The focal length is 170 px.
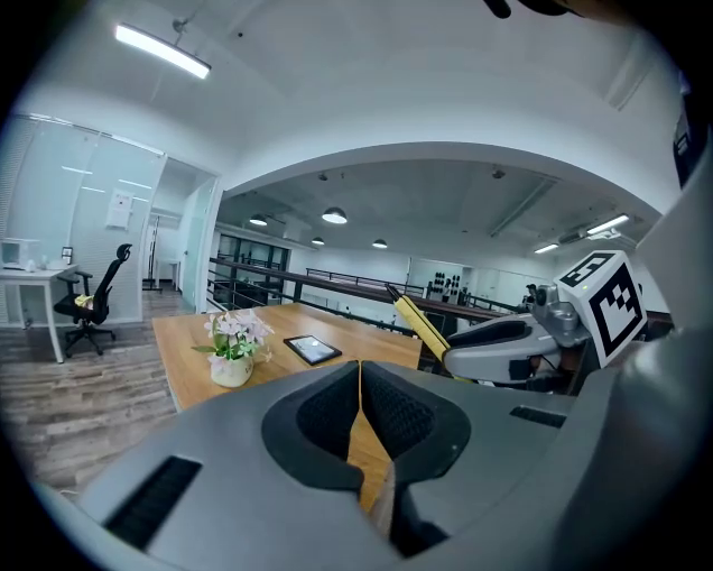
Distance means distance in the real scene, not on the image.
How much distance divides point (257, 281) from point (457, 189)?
272.49 inches

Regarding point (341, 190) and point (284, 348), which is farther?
point (341, 190)

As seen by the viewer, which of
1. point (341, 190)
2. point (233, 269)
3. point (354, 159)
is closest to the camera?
point (354, 159)

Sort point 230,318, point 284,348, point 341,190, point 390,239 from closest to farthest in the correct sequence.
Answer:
point 230,318 < point 284,348 < point 341,190 < point 390,239

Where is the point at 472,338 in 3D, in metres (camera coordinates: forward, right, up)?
(0.166, 0.131, -0.060)

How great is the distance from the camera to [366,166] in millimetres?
2905

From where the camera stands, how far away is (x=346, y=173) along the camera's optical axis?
319.8cm

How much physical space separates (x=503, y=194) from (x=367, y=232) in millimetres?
3881

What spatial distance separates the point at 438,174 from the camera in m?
2.682

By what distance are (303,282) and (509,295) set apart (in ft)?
22.077

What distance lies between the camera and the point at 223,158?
198.7cm

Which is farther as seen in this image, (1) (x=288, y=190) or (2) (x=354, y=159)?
(1) (x=288, y=190)

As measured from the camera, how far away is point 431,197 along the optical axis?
11.417 ft

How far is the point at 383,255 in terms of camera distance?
545.7 centimetres

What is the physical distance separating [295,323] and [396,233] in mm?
4920

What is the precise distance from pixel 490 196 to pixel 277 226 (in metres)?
6.127

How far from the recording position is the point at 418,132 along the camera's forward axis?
3.308ft

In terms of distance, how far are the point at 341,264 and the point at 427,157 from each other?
476.2 centimetres

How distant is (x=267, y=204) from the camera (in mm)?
4964

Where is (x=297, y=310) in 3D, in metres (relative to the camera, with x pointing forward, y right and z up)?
(1.170, -0.422, -0.178)

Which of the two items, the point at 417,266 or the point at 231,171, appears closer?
the point at 231,171

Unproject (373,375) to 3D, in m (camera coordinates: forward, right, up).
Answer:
(0.091, 0.010, -0.052)

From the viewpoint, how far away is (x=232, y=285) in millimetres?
2214
